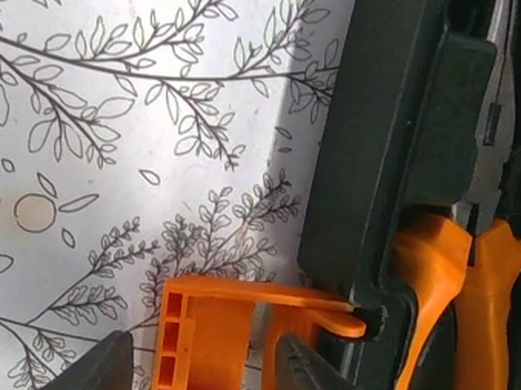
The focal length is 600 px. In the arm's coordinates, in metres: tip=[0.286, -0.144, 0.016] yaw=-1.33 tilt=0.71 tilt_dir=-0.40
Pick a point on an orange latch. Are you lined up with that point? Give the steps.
Orange latch: pixel (206, 312)
Spot straight below the gripper: (196, 341)
Offset right in the picture ≈ 0.003 m
Offset up in the picture ≈ 0.007 m
Picture right, in the arm's axes = (cos(yaw), sin(yaw)) = (cos(-1.33), sin(-1.33)) = (0.238, -0.971)
Picture up, in the arm's axes = (-sin(yaw), cos(yaw)) = (0.971, 0.238)
Move = offset right × picture right + offset up × picture up = 0.003 × (0.238, -0.971) + 0.007 × (0.971, 0.238) = (0.008, -0.001) m
Target = tip + move = (0.286, -0.144) + (0.008, -0.001) = (0.294, -0.145) m
Distance to move = √(0.008² + (-0.001)²) = 0.008 m
Lined up (within 0.02 m)? 0.008 < 0.02, so yes
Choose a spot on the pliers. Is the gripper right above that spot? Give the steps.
Pliers: pixel (463, 258)
Spot straight below the gripper: (196, 341)
Offset right in the picture ≈ 0.066 m
Offset up in the picture ≈ 0.019 m
Picture right, in the arm's axes = (cos(yaw), sin(yaw)) = (cos(-1.33), sin(-1.33)) = (0.238, -0.971)
Picture up, in the arm's axes = (-sin(yaw), cos(yaw)) = (0.971, 0.238)
Move = offset right × picture right + offset up × picture up = 0.066 × (0.238, -0.971) + 0.019 × (0.971, 0.238) = (0.034, -0.060) m
Target = tip + move = (0.286, -0.144) + (0.034, -0.060) = (0.320, -0.204) m
Distance to move = √(0.034² + (-0.060)²) = 0.069 m
Lined up (within 0.02 m)? 0.069 ≥ 0.02, so no
